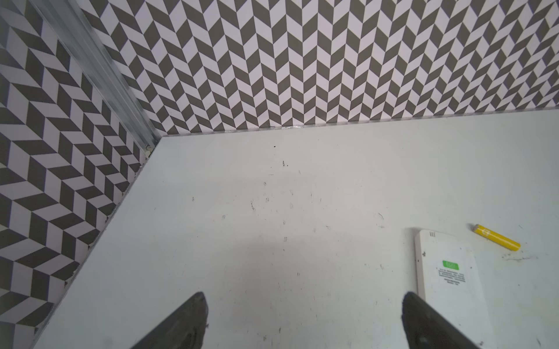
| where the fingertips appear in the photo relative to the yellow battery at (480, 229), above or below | below |
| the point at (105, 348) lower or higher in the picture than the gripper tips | lower |
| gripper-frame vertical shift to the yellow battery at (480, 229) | 6.2 cm down |
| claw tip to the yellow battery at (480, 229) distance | 27.2 cm |
